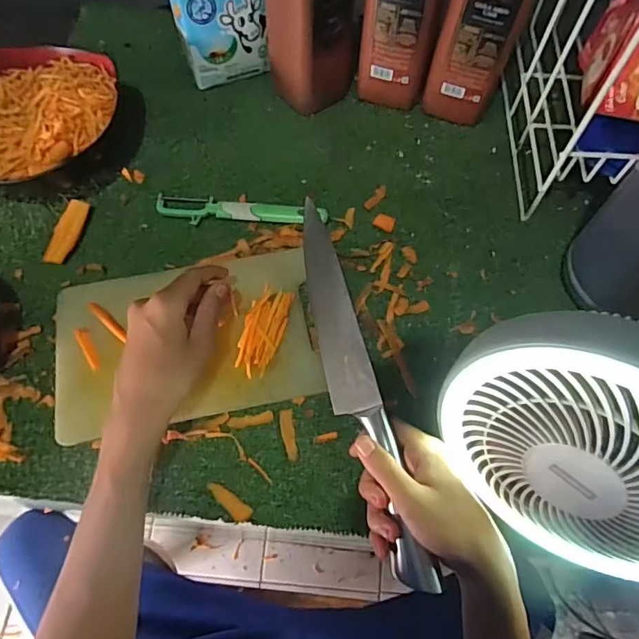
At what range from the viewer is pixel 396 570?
35.5 cm

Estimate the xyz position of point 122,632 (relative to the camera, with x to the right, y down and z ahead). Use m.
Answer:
(-0.135, 0.215, 0.339)

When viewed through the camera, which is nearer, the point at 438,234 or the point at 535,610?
the point at 438,234

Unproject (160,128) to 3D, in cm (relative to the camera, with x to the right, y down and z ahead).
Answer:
(-17.9, -21.5, 56.6)

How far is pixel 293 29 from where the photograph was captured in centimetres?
50.2

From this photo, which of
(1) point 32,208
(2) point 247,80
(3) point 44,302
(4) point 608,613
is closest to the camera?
(3) point 44,302

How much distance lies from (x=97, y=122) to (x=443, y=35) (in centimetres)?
36.0

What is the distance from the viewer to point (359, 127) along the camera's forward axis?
0.572 m

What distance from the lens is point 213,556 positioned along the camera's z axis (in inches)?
51.16

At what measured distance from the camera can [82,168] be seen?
53.0cm

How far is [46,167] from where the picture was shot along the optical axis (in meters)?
0.474

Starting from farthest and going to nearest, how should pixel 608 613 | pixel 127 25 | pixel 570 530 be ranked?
pixel 608 613
pixel 127 25
pixel 570 530

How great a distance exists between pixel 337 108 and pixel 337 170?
99 millimetres

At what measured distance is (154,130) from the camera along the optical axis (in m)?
0.563

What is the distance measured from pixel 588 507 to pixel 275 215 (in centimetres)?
36.9

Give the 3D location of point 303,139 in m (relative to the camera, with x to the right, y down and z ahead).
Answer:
(-0.018, -0.202, 0.561)

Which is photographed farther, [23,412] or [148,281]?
[148,281]

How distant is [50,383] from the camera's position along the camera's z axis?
434mm

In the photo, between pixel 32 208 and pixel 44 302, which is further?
pixel 32 208

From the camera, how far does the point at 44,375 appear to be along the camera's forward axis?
43.7 cm

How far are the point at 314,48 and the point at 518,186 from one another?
0.859ft

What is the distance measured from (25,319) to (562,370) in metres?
0.449

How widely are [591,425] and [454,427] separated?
101mm
